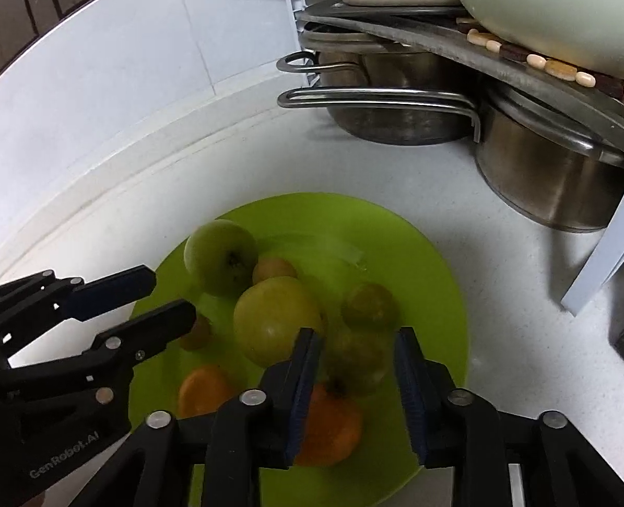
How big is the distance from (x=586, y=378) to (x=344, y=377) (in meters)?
0.14

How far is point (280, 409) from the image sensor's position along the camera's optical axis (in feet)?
0.24

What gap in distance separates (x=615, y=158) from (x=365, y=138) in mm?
231

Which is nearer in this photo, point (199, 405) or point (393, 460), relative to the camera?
point (393, 460)

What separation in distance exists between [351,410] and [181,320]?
0.09 m

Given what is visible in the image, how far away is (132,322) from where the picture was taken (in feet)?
0.40

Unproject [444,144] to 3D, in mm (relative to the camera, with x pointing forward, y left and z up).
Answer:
(278, -125, 105)

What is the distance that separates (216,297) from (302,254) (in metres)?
0.07

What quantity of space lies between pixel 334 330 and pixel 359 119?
0.20m

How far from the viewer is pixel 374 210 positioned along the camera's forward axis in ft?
0.70

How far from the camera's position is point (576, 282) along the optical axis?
0.12 m

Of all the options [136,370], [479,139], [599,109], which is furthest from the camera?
[479,139]

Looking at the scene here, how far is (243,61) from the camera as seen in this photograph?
1.175ft

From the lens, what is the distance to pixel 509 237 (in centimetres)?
19.7

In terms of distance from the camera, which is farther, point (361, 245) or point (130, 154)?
point (130, 154)

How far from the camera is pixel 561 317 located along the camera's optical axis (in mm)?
151

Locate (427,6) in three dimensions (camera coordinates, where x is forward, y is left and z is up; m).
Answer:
(0.182, -0.081, 0.191)

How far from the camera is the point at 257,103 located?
0.39 m

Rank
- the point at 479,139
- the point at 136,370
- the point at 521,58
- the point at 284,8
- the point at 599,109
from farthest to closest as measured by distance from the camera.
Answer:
the point at 284,8
the point at 479,139
the point at 136,370
the point at 521,58
the point at 599,109

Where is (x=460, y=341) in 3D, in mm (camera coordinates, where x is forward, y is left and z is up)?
(144, -73, -45)

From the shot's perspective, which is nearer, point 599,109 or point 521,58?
point 599,109

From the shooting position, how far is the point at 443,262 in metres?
0.17

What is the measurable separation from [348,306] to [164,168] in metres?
0.33
